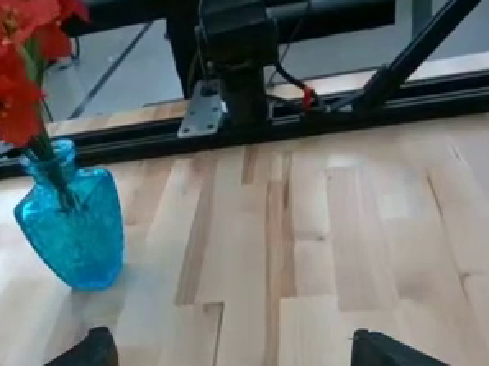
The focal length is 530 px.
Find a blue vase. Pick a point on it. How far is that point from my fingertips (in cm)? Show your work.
Where the fingertips would meet: pixel (238, 352), depth ≈ 11.0 cm
Blue vase: pixel (69, 212), depth ≈ 43.3 cm
Forward = object depth − fingertip depth = 43.3 − 11.0 = 32.3 cm
Right of the fingertips ≈ -10.7 cm
Down from the fingertips ≈ -5.7 cm
Total distance = √(forward² + right² + down²) = √(32.3² + (-10.7)² + (-5.7)²) = 34.5 cm
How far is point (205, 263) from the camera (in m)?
0.474
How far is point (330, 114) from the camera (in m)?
0.612
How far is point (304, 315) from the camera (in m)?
0.396
